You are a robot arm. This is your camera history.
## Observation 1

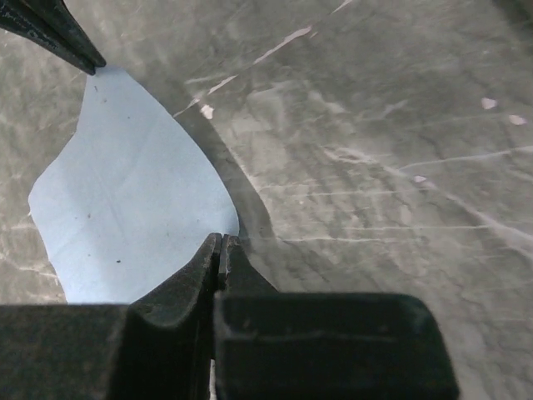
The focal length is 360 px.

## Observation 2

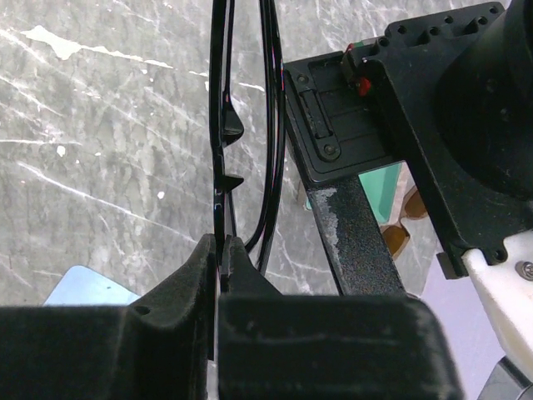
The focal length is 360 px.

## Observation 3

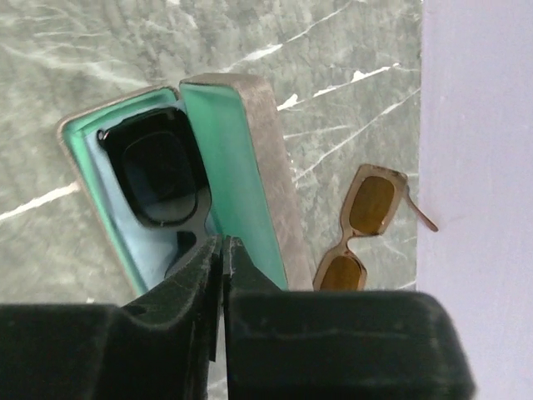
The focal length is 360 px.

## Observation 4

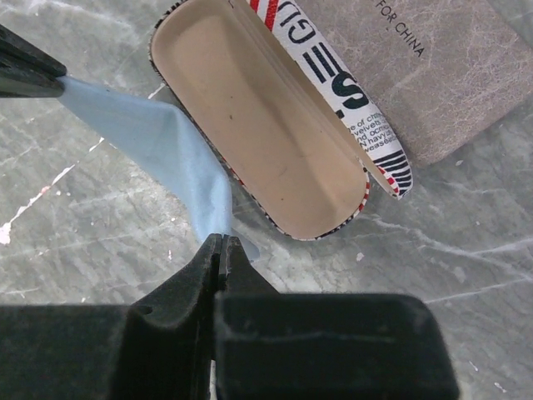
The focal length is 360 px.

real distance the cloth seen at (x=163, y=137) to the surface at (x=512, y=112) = 0.184 meters.
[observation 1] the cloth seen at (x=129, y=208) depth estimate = 0.199 meters.
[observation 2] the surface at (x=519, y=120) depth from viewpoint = 0.099 meters.
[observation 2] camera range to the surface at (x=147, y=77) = 0.306 meters.
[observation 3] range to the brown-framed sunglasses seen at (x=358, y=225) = 0.324 meters.
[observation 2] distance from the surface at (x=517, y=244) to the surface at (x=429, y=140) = 0.043 meters.
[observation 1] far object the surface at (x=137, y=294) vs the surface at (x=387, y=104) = The surface at (x=137, y=294).
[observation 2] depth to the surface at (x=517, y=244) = 0.120 meters.
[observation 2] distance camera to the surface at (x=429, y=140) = 0.123 meters.
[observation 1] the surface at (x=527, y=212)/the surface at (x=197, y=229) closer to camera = The surface at (x=527, y=212).
